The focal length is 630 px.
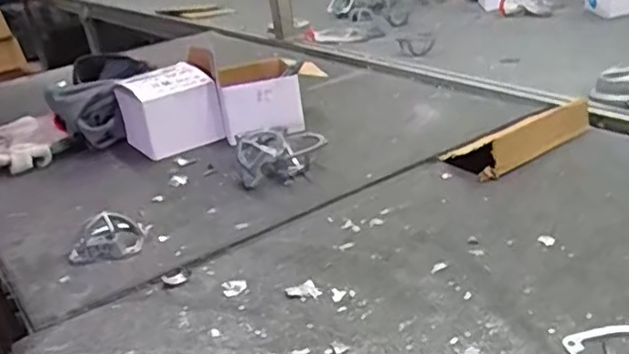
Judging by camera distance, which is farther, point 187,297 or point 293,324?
point 187,297

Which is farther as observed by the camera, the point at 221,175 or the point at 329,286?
the point at 221,175

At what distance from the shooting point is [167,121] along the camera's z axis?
1102 mm

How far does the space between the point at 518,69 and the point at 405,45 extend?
279 millimetres

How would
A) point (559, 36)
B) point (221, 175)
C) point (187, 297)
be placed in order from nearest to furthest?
point (187, 297), point (221, 175), point (559, 36)

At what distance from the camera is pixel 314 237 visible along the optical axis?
76.1cm

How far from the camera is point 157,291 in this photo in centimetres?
69.4

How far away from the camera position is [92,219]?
0.80 metres

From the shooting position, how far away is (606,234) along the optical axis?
0.68m

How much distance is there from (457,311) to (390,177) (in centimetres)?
31.5

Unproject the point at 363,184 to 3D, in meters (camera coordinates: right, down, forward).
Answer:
(0.067, 0.011, 0.871)

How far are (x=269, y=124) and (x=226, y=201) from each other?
24.8 cm

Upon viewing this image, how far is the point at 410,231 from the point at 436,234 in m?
0.03

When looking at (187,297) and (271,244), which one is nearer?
(187,297)

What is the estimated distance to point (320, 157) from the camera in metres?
0.96

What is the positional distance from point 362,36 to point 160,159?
743 mm

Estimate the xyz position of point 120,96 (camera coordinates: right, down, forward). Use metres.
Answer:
(-0.353, -0.147, 1.147)

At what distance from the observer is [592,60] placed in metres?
1.38

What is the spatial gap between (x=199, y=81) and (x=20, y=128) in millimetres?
351

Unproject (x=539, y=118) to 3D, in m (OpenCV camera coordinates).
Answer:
(0.326, -0.085, 0.913)

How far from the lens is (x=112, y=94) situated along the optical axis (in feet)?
3.76

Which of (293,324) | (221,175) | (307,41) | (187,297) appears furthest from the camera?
(307,41)

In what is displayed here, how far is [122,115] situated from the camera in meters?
1.15
